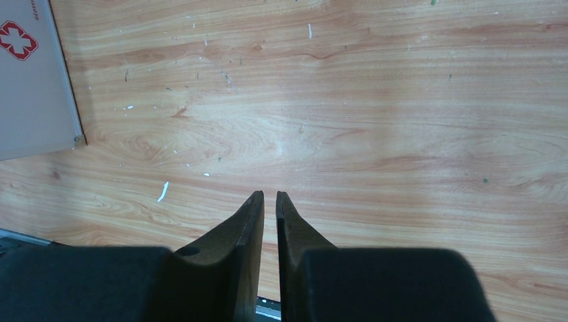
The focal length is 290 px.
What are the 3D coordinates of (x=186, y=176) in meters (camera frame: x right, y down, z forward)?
(-0.107, 0.020, 0.325)

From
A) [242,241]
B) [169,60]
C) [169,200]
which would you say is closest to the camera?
[242,241]

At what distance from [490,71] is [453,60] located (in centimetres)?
2.5

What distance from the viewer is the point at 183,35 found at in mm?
288

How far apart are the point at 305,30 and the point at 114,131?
265mm

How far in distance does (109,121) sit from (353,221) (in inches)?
12.26

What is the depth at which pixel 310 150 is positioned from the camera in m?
0.261

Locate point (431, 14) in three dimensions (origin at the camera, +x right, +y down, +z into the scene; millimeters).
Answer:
(108, -104, 204)

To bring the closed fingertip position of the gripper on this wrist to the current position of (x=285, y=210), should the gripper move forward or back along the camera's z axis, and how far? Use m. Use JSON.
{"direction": "back", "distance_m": 0.037}

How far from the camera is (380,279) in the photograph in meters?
0.031

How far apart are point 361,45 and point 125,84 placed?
0.266 m

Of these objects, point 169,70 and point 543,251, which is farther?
point 169,70

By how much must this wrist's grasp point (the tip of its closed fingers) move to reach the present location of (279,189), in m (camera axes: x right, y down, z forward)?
(0.004, 0.010, 0.133)

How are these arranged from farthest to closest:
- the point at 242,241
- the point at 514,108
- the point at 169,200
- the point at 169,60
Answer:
the point at 169,200
the point at 169,60
the point at 514,108
the point at 242,241

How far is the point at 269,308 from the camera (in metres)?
0.317

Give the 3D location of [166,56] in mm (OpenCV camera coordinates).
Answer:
(-121, -109, 301)

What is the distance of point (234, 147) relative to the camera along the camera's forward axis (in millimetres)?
292

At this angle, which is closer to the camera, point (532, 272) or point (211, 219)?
point (532, 272)

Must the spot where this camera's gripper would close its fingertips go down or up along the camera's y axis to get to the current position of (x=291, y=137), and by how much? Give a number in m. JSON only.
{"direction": "up", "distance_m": 0.040}

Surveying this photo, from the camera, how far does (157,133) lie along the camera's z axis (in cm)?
32.8

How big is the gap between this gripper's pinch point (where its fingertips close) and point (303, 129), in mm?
123

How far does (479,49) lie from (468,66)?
0.013 metres

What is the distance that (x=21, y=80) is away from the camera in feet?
1.049

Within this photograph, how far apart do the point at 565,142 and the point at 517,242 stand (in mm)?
78

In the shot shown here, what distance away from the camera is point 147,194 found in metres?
0.356

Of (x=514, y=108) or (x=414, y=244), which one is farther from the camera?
(x=414, y=244)

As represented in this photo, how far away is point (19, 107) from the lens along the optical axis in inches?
12.48
